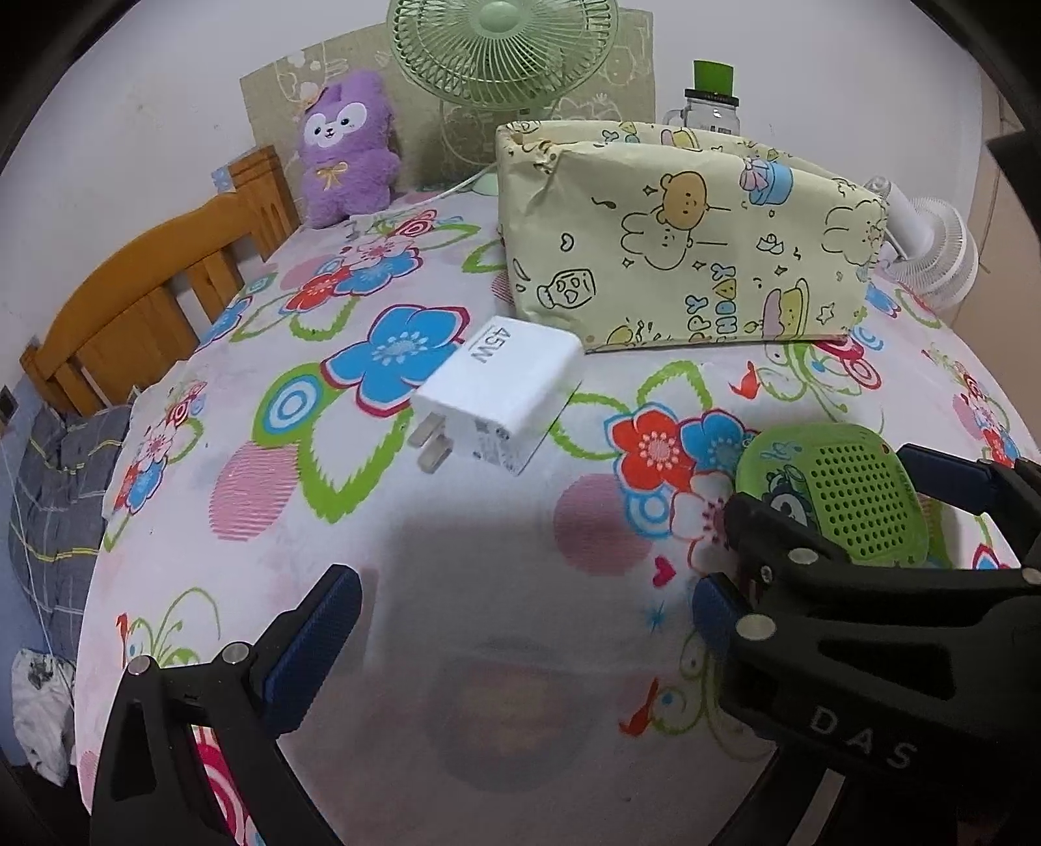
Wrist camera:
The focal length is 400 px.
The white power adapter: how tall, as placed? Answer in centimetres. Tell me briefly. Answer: I'd say 2.6 centimeters.
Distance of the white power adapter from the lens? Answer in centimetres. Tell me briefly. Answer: About 13.6 centimeters.
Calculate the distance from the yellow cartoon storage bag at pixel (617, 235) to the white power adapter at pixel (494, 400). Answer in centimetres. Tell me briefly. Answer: About 8.0 centimeters.
